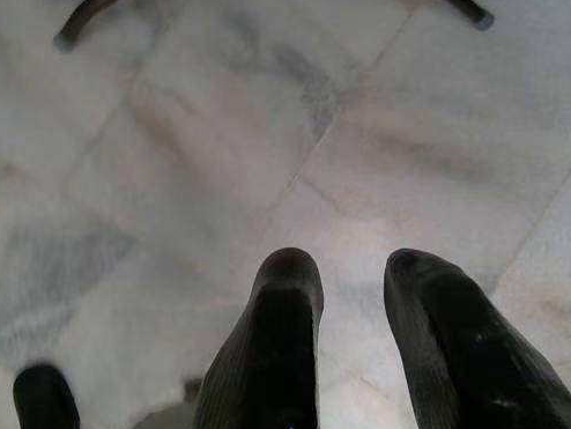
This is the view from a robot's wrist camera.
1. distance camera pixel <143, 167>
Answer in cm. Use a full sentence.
From where the picture was taken, pixel <143, 167> is about 68.0 centimetres away.
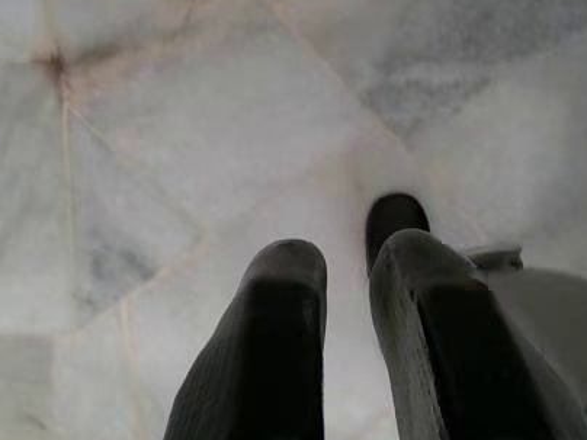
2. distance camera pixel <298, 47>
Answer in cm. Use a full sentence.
From where the picture was taken, pixel <298, 47> is about 64.5 centimetres away.
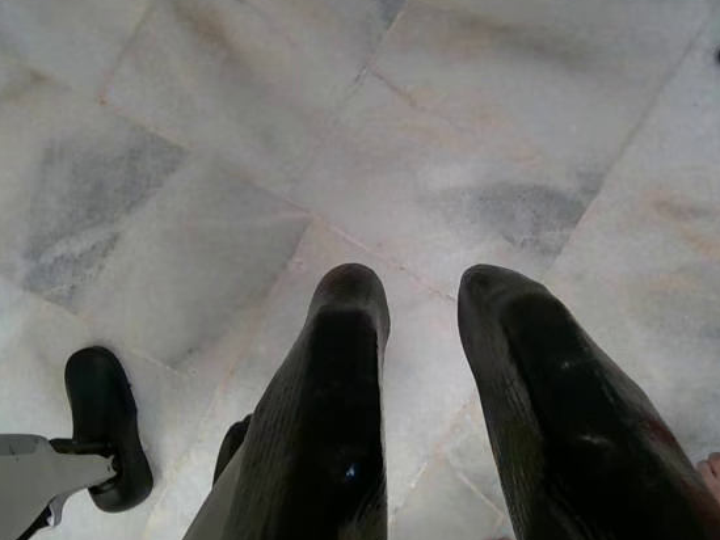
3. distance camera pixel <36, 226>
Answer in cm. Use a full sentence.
From where the picture was taken, pixel <36, 226> is about 66.2 centimetres away.
